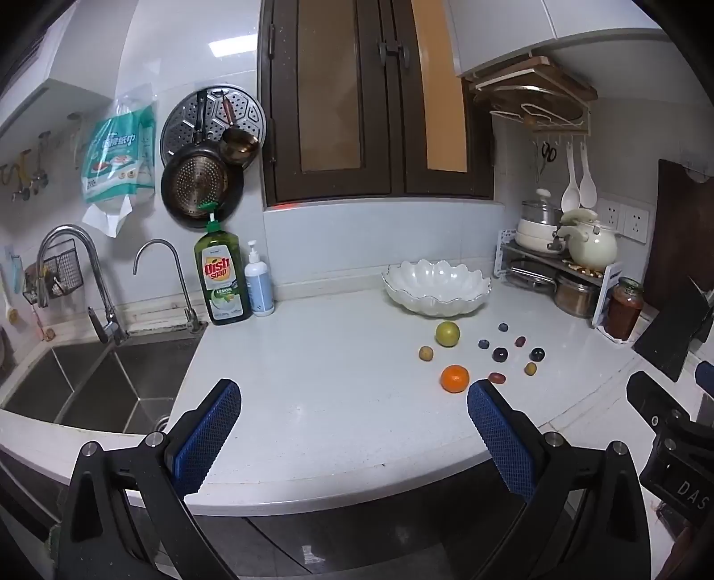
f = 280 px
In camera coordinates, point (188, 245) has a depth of 0.64m.
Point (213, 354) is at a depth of 0.52m.
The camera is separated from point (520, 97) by 0.44m.
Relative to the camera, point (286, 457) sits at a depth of 0.31m.
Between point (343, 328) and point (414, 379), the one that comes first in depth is point (414, 379).
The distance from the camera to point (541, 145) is 0.62m.
